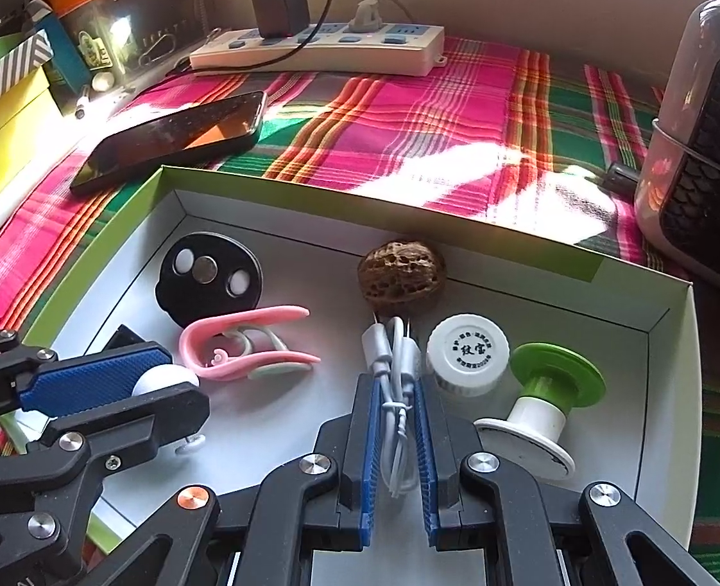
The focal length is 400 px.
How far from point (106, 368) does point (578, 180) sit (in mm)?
242

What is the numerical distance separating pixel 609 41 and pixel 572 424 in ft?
1.289

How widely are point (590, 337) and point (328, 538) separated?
122mm

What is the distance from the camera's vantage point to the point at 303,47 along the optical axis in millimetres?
294

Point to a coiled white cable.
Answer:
(394, 390)

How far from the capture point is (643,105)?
252mm

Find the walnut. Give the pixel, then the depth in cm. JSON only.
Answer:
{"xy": [402, 277], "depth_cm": 13.2}

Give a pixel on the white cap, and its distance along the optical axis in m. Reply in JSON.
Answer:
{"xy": [468, 353], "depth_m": 0.121}

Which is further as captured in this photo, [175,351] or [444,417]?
[175,351]

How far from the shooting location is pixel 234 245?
0.154 metres

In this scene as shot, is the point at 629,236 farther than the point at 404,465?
Yes

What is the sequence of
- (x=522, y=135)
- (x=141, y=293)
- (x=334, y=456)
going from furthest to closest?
1. (x=522, y=135)
2. (x=141, y=293)
3. (x=334, y=456)

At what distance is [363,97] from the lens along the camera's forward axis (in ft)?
0.880

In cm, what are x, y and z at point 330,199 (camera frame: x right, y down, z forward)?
(-1.2, -3.6, 15.1)

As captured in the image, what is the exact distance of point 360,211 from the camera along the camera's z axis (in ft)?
0.491

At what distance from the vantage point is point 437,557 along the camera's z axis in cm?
10.2

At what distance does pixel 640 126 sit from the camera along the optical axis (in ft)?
0.757

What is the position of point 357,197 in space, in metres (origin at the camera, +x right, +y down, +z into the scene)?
(-0.001, -0.035, 0.144)

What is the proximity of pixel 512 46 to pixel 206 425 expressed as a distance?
41.6 cm

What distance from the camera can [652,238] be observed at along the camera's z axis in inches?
5.88
